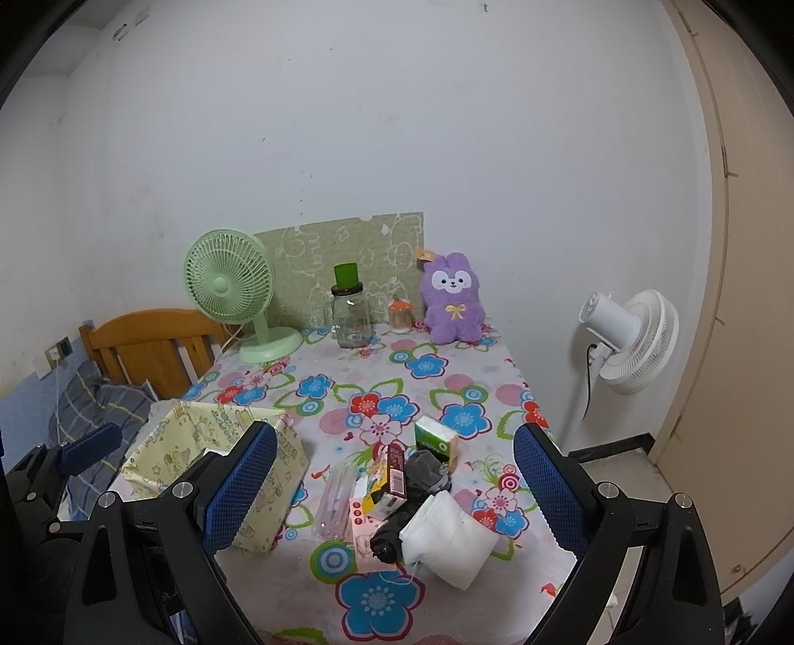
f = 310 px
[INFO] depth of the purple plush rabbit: 0.665 m
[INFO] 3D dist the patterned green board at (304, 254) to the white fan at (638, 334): 0.872 m
